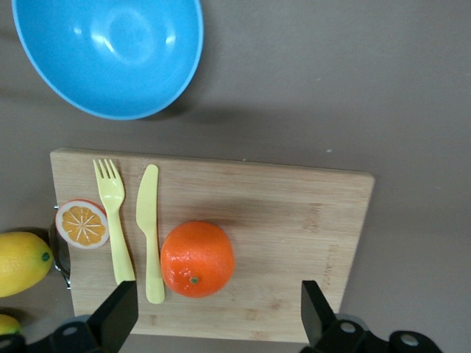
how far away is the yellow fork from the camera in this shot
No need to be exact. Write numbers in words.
Twenty-nine centimetres

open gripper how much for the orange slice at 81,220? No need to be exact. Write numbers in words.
Six centimetres

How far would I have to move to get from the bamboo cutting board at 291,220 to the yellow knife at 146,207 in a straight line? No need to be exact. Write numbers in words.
Sixteen centimetres

